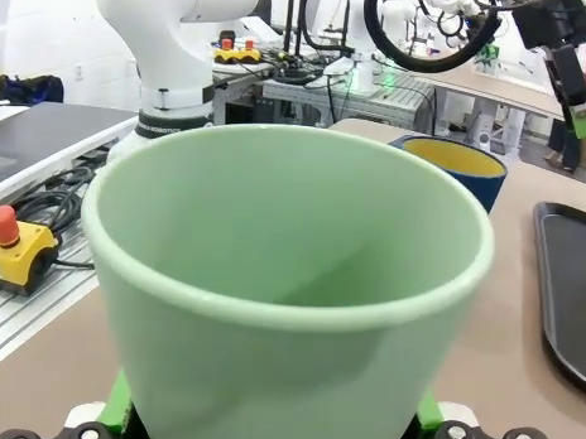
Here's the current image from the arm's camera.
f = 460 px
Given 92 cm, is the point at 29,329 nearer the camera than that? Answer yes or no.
Yes
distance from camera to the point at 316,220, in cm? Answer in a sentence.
It's about 12.7 cm away.
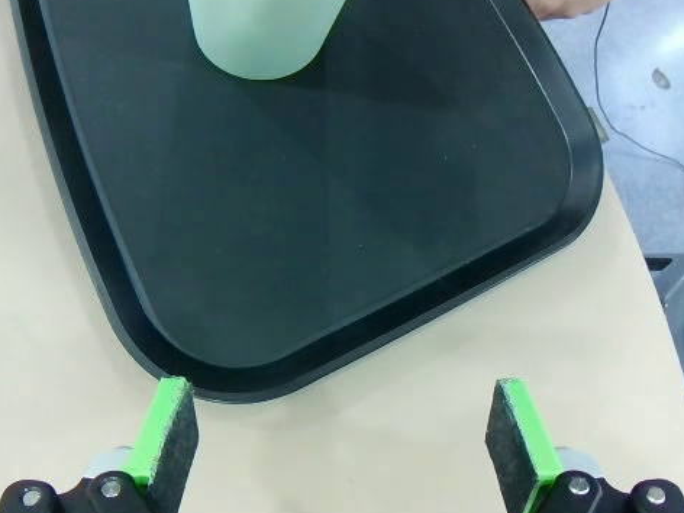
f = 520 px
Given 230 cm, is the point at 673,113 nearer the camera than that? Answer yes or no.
Yes
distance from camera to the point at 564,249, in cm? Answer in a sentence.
It's about 27.2 cm away.
